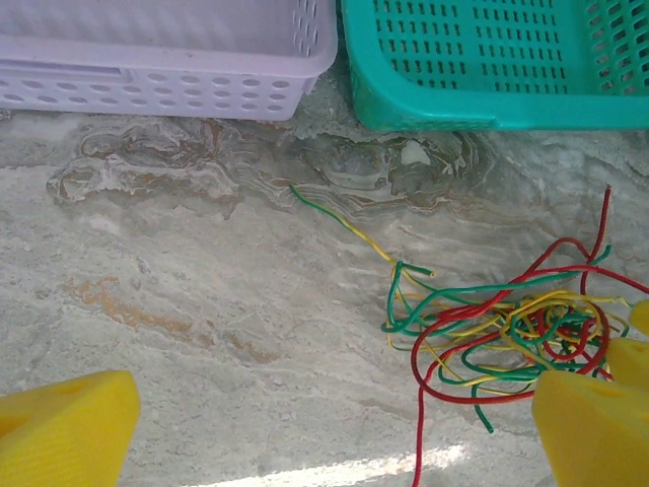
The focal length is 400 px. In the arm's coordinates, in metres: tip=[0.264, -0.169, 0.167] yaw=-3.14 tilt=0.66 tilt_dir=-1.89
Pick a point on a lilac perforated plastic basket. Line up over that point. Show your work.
Lilac perforated plastic basket: at (190, 58)
Going straight down, the gripper lands at: (273, 346)
Error right in the image ≈ -0.047 m
Error up in the image ≈ 0.123 m
Image right, in the arm's axes = (cos(yaw), sin(yaw)) = (cos(-3.14), sin(-3.14)) = (-1.000, -0.002)
Image up, in the arm's axes = (-sin(yaw), cos(yaw)) = (0.002, -1.000)
Move = error right × image right + error up × image up = -0.047 × (-1.000, -0.002) + 0.123 × (0.002, -1.000) = (0.047, -0.123) m
New position = tip + move = (0.264, -0.169) + (0.047, -0.123) = (0.311, -0.292) m
Distance to move = √(0.047² + (-0.123)²) = 0.132 m
Lined up to begin with (within 0.02 m)? 0.132 ≥ 0.02, so no
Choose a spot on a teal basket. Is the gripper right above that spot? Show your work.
Teal basket: at (440, 65)
Going straight down, the gripper lands at: (273, 346)
Error right in the image ≈ 0.114 m
Error up in the image ≈ 0.198 m
Image right, in the arm's axes = (cos(yaw), sin(yaw)) = (cos(-3.14), sin(-3.14)) = (-1.000, -0.002)
Image up, in the arm's axes = (-sin(yaw), cos(yaw)) = (0.002, -1.000)
Move = error right × image right + error up × image up = 0.114 × (-1.000, -0.002) + 0.198 × (0.002, -1.000) = (-0.114, -0.198) m
New position = tip + move = (0.264, -0.169) + (-0.114, -0.198) = (0.150, -0.367) m
Distance to move = √((-0.114)² + (-0.198)²) = 0.228 m
Lined up (within 0.02 m)? 0.228 ≥ 0.02, so no
